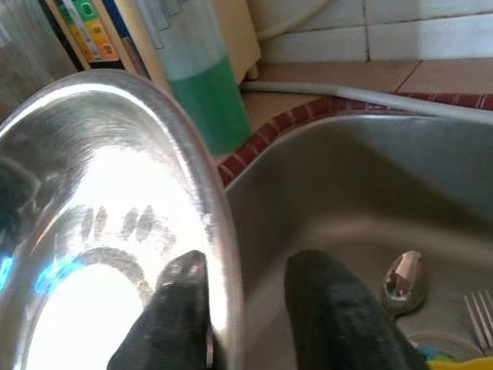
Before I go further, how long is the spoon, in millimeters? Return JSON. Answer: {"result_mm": 59}
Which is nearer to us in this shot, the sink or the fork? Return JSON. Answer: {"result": "fork"}
